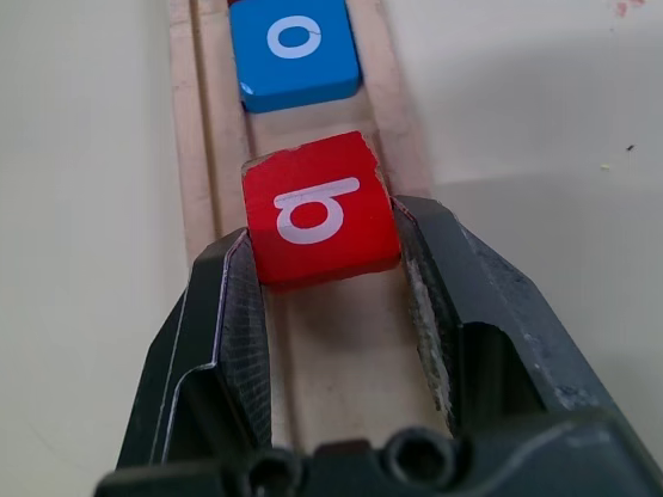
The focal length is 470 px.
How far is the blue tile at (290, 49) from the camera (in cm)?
12.2
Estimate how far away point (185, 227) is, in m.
0.117
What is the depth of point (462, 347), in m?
0.062
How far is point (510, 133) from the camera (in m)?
0.123
